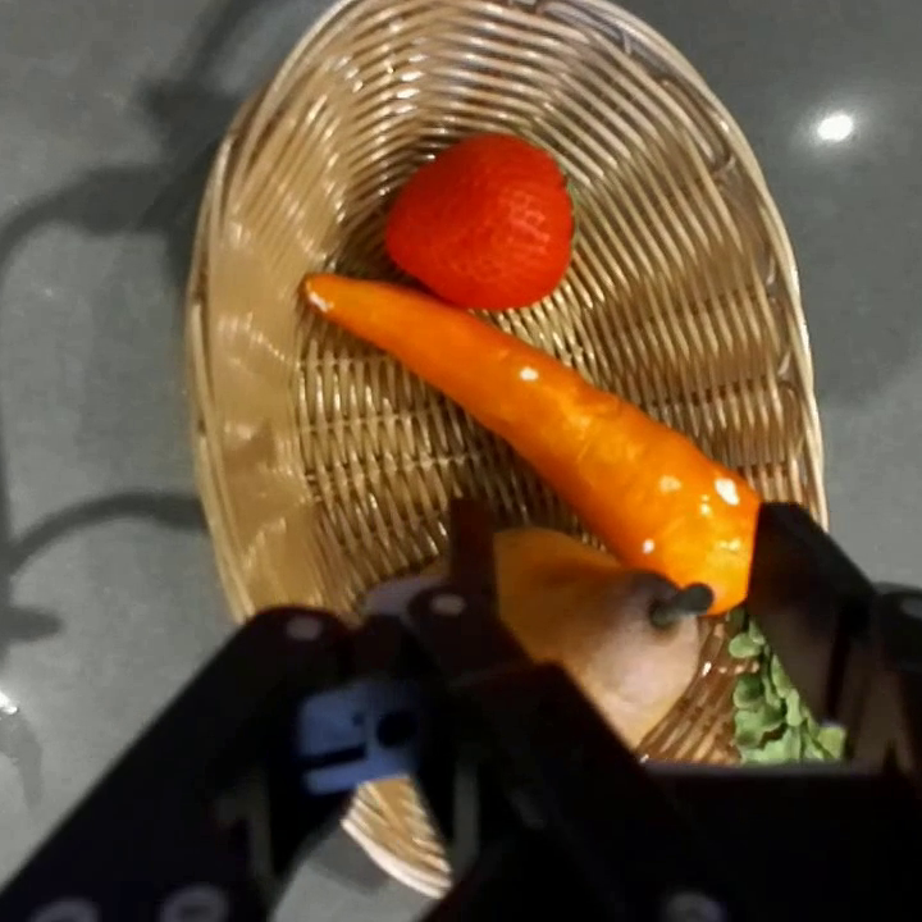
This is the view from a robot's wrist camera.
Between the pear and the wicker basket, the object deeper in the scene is the wicker basket.
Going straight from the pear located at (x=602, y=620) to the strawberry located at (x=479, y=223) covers 102 mm.
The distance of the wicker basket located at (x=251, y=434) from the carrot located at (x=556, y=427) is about 76 mm.
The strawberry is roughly 46 mm across.
